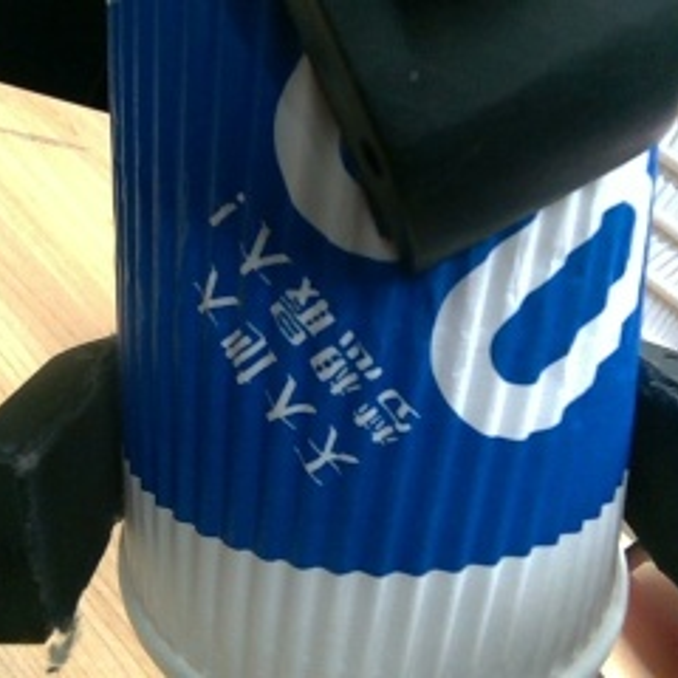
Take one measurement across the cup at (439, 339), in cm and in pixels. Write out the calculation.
True span ~ 5.7 cm
Edge pixels: (122, 339), (637, 339)
Span in pixels = 637 - 122 = 515 px
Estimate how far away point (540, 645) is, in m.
0.070
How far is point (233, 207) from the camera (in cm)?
5.6
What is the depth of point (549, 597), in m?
0.068
